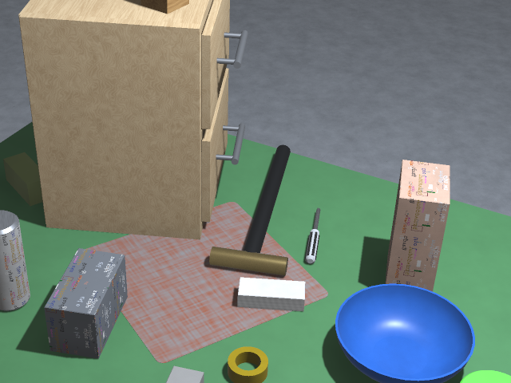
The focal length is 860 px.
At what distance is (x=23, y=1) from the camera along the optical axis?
3.968 meters

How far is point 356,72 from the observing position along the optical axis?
347.7 centimetres

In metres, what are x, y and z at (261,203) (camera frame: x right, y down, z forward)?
(0.009, 0.019, 1.337)

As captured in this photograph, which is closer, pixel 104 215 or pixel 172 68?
pixel 172 68

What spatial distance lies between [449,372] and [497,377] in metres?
0.169

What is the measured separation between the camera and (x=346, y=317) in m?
1.120

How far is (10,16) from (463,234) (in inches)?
117.41

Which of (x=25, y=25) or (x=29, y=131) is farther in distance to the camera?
(x=29, y=131)

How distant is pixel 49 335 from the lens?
42.48 inches

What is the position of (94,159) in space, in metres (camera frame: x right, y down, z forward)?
(-0.230, -0.045, 1.232)

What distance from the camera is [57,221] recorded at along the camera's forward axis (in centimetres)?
130.1

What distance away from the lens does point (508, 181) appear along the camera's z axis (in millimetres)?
2846

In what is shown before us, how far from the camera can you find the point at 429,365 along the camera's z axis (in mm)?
1090

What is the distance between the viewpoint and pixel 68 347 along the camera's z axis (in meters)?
1.085

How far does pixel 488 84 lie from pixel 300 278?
2.419 metres

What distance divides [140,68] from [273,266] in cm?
33.2

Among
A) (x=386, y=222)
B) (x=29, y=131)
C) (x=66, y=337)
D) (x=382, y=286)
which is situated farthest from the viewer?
(x=29, y=131)
